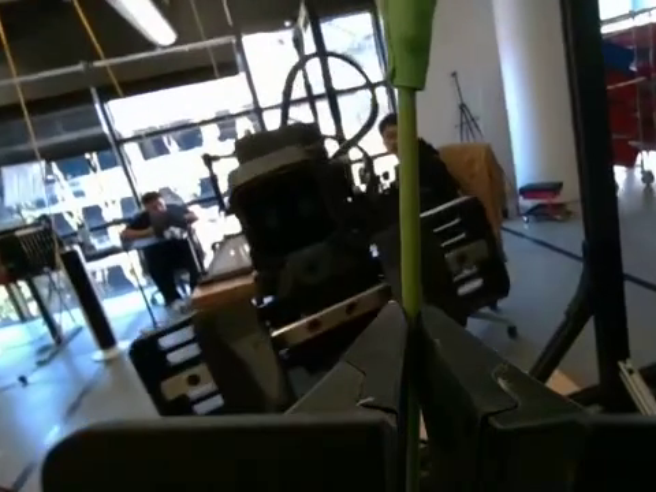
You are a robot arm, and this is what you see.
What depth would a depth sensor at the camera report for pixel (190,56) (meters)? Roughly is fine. 4.4
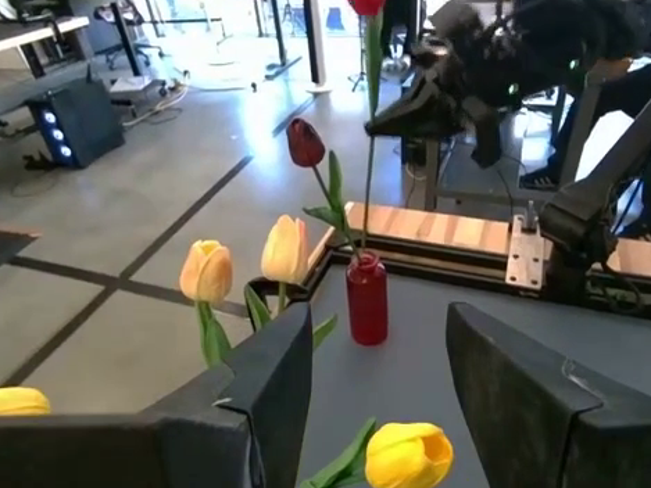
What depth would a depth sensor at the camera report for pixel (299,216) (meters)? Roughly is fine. 2.4
